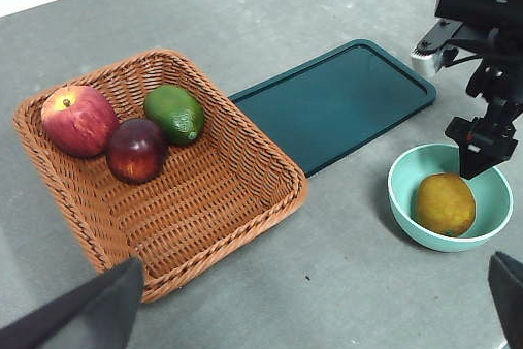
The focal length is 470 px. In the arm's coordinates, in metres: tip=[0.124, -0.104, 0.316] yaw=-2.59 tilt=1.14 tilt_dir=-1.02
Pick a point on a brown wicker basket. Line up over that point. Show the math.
Brown wicker basket: at (226, 186)
Going straight down, the gripper lands: below the picture
Gap right in the picture ~ -0.099 m
Gap up in the picture ~ 0.269 m
Picture right, in the arm's axes = (cos(yaw), sin(yaw)) = (cos(-2.59), sin(-2.59)) = (-0.852, -0.524)
Picture up, in the arm's axes = (-sin(yaw), cos(yaw)) = (0.524, -0.852)
Move = gap right * picture right + gap up * picture up = -0.099 * (-0.852, -0.524) + 0.269 * (0.524, -0.852) = (0.225, -0.177) m
Goal = tip + move = (0.124, -0.104) + (0.225, -0.177) = (0.349, -0.281) m
Distance to move = sqrt(0.225**2 + (-0.177)**2) = 0.286 m
Lined up already (within 0.02 m)? 0.286 >= 0.02, so no
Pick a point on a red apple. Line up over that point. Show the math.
Red apple: at (79, 121)
Going straight down, the gripper lands: below the picture
Gap right in the picture ~ -0.240 m
Gap up in the picture ~ 0.295 m
Picture right, in the arm's axes = (cos(yaw), sin(yaw)) = (cos(-2.59), sin(-2.59)) = (-0.852, -0.524)
Picture up, in the arm's axes = (-sin(yaw), cos(yaw)) = (0.524, -0.852)
Move = gap right * picture right + gap up * picture up = -0.240 * (-0.852, -0.524) + 0.295 * (0.524, -0.852) = (0.359, -0.126) m
Goal = tip + move = (0.124, -0.104) + (0.359, -0.126) = (0.483, -0.230) m
Distance to move = sqrt(0.359**2 + (-0.126)**2) = 0.380 m
Lined up already (within 0.02 m)? 0.380 >= 0.02, so no
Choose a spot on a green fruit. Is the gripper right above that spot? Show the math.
Green fruit: at (169, 105)
Going straight down, the gripper lands: below the picture
Gap right in the picture ~ -0.160 m
Gap up in the picture ~ 0.331 m
Picture right, in the arm's axes = (cos(yaw), sin(yaw)) = (cos(-2.59), sin(-2.59)) = (-0.852, -0.524)
Picture up, in the arm's axes = (-sin(yaw), cos(yaw)) = (0.524, -0.852)
Move = gap right * picture right + gap up * picture up = -0.160 * (-0.852, -0.524) + 0.331 * (0.524, -0.852) = (0.310, -0.198) m
Goal = tip + move = (0.124, -0.104) + (0.310, -0.198) = (0.434, -0.302) m
Distance to move = sqrt(0.310**2 + (-0.198)**2) = 0.368 m
Lined up (within 0.02 m)? 0.368 >= 0.02, so no
